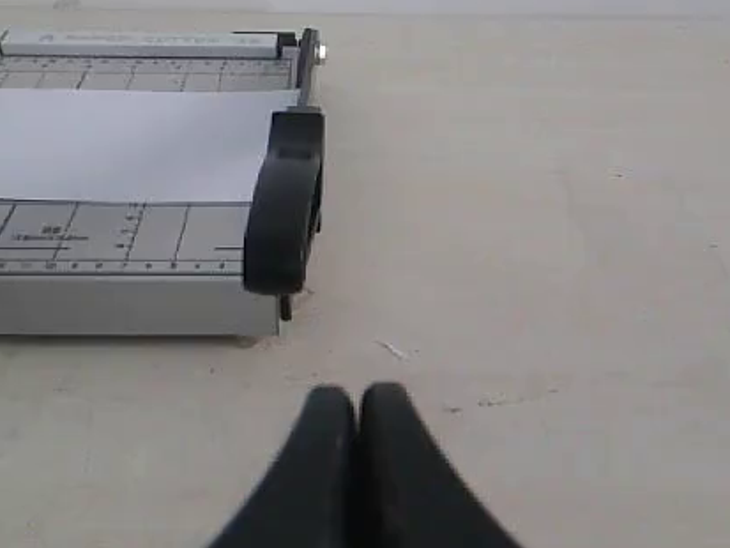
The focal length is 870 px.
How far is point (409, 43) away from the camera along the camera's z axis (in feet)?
2.04

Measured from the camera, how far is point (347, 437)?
10.1cm

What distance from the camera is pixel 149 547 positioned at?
0.31m

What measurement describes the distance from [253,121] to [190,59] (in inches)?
3.39

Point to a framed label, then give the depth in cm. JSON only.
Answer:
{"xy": [55, 234], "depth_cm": 38.1}

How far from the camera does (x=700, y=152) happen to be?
0.51 m

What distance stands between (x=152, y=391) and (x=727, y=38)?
0.49 metres

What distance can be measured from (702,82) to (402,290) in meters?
0.30

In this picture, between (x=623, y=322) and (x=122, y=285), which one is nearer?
(x=122, y=285)

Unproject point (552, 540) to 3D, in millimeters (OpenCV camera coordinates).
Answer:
(65, 92, 310)

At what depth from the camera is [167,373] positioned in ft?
1.21

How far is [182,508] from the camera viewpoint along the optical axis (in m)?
0.32

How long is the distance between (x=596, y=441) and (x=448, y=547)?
27.9cm

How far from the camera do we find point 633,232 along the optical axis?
447 millimetres

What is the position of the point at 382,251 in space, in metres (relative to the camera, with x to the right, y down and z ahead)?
(0.009, -0.011, 0.433)

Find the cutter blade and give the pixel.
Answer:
[288,198]

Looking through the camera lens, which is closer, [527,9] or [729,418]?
[729,418]

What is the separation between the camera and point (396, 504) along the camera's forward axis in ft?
0.29
